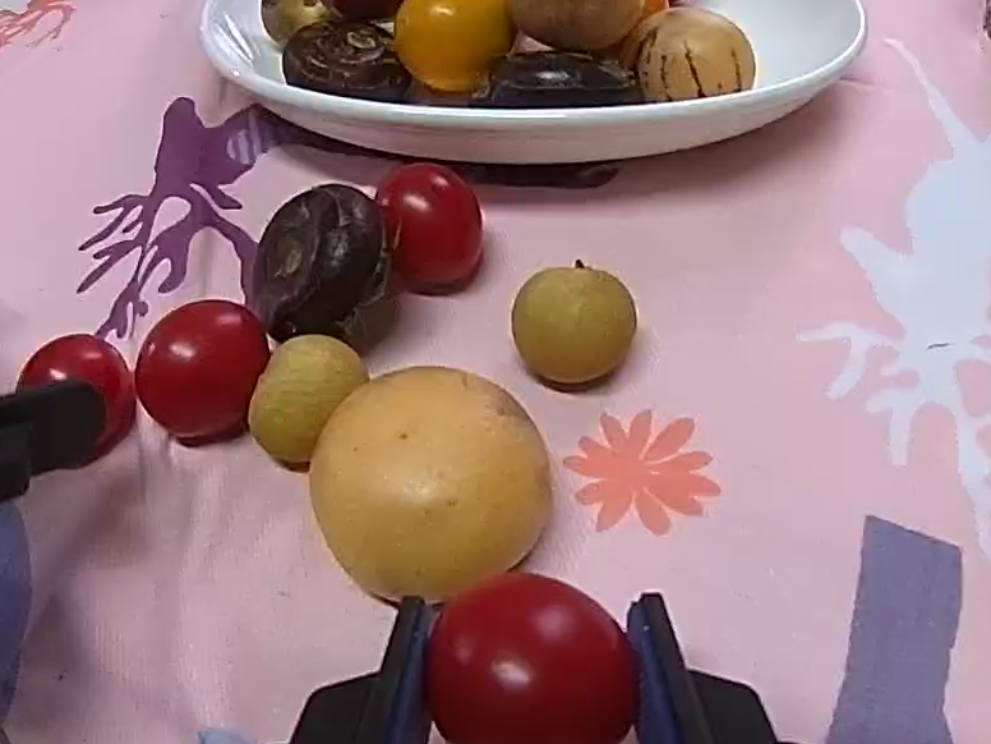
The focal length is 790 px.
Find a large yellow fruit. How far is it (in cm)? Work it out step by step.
Pixel: (429, 465)
Edges: (320, 527), (538, 432)
Size in pixels = √((538 - 320)² + (527 - 432)²) = 238 px
Physical size ≈ 4.3 cm
Distance from the camera = focal length · physical size / size in pixels = 790 · 4.3 / 238 = 14.3 cm
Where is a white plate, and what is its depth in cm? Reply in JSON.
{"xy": [805, 21], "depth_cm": 27.4}
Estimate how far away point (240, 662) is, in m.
0.14
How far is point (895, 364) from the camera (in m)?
0.18
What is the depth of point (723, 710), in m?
0.09
